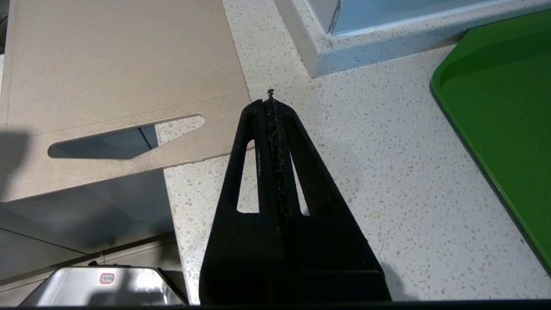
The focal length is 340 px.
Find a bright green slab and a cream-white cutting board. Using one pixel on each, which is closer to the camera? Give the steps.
Bright green slab: at (515, 117), depth ≈ 31.7 cm
Cream-white cutting board: at (109, 38), depth ≈ 36.5 cm
Compare the depths: 31.7 < 36.5
Answer: bright green slab
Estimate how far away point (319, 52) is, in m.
0.32
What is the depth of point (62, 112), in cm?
32.3
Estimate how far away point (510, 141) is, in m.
0.30
